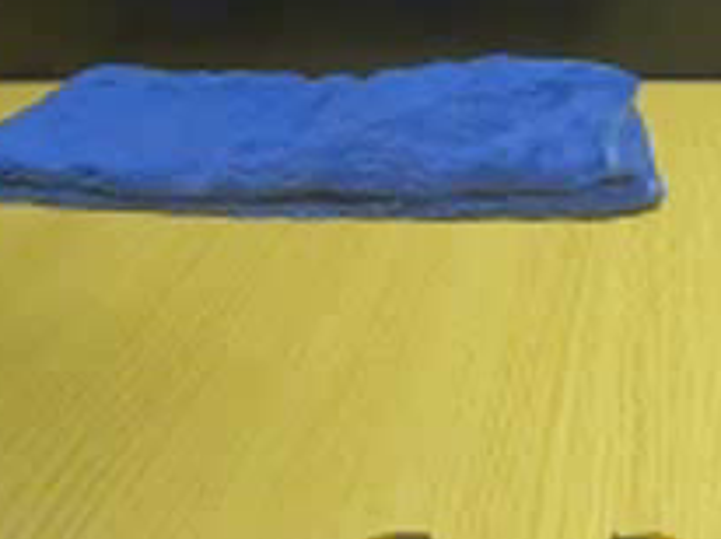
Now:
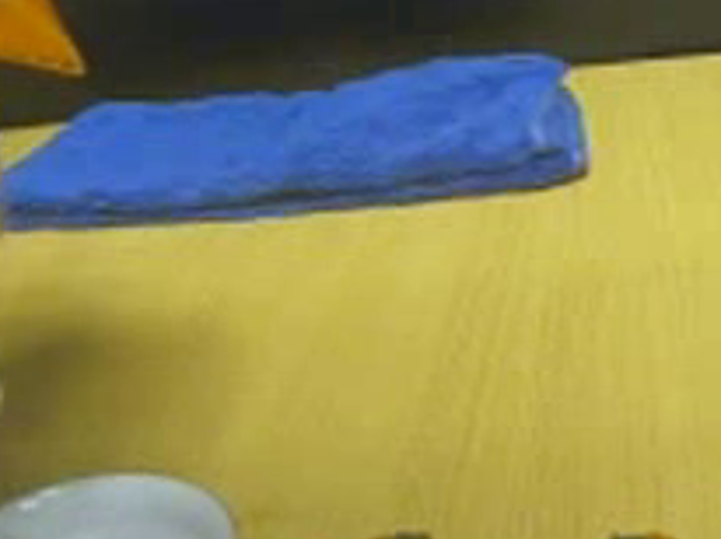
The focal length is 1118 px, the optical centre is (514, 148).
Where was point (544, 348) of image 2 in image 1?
[615, 403]
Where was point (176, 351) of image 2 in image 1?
[178, 361]
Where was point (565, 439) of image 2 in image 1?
[641, 521]
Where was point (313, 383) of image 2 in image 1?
[338, 414]
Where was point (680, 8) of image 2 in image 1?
out of view
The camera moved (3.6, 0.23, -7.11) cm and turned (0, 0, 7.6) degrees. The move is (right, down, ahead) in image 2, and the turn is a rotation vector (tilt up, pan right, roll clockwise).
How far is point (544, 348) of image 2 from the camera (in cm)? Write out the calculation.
Same point in image 1: (615, 403)
Lens distortion: too large to triangulate
Depth by eye ≈ 45.2 cm
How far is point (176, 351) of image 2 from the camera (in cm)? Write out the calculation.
Same point in image 1: (178, 361)
Lens distortion: too large to triangulate
Depth by eye ≈ 49.1 cm
